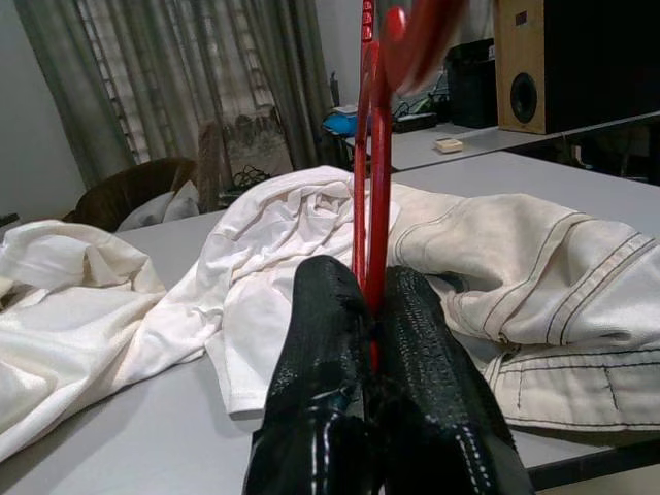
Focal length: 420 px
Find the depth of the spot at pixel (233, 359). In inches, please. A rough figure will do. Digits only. 12
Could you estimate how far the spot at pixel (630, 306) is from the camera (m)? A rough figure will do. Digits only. 0.19
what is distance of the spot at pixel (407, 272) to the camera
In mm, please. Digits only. 88
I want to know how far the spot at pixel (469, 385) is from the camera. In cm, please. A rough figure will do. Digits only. 6
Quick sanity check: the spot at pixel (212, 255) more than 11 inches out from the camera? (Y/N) Y
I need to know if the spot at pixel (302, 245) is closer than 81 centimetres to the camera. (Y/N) Y
